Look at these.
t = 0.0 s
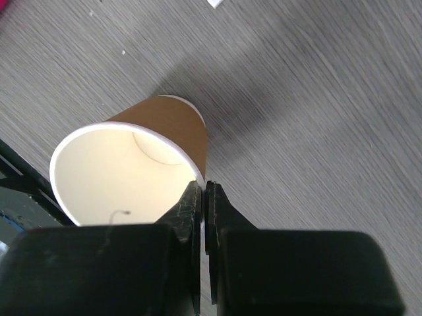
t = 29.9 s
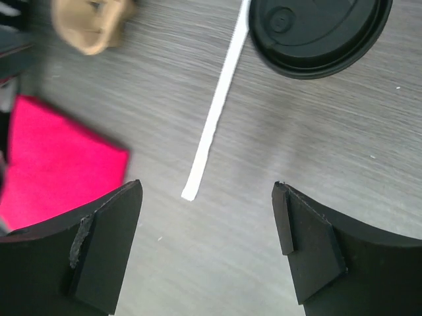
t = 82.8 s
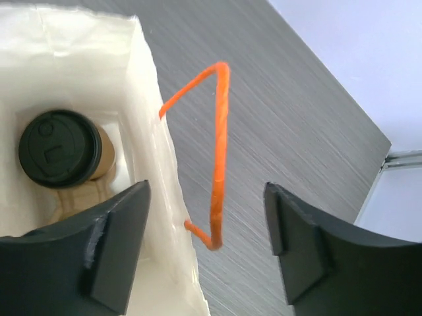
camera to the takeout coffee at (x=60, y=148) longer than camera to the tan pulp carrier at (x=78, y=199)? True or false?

False.

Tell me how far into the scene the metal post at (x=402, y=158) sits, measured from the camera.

It's 0.651 meters away.

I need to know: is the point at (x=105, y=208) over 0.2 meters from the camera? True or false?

False.

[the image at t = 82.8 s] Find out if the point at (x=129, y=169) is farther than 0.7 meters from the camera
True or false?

False.

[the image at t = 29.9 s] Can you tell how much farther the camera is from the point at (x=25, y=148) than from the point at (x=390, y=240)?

I'd say 0.327 meters.

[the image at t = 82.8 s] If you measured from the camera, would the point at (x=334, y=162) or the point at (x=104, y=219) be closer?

The point at (x=104, y=219).

